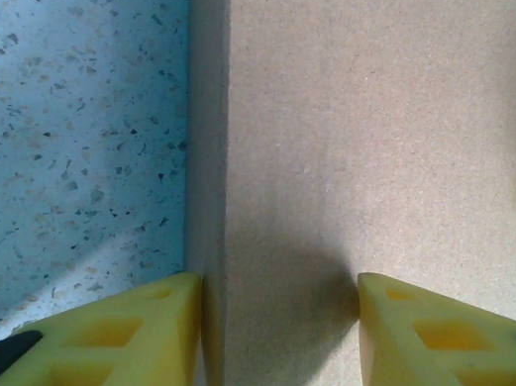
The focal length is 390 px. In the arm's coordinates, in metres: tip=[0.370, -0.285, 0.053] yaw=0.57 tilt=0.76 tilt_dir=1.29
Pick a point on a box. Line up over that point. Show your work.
Box: pixel (402, 113)
Spot straight below the gripper: (277, 293)
Offset right in the picture ~ 0.034 m
Offset up in the picture ~ 0.045 m
Picture right, in the arm's axes = (cos(yaw), sin(yaw)) = (cos(0.57), sin(0.57)) = (0.842, 0.540)
Picture up, in the arm's axes = (-sin(yaw), cos(yaw)) = (-0.540, 0.842)
Move = offset right * picture right + offset up * picture up = 0.034 * (0.842, 0.540) + 0.045 * (-0.540, 0.842) = (0.004, 0.056) m
New position = tip + move = (0.370, -0.285) + (0.004, 0.056) = (0.374, -0.229) m
Distance to move = sqrt(0.004**2 + 0.056**2) = 0.056 m
Lined up before moving (within 0.02 m)? 0.056 >= 0.02, so no
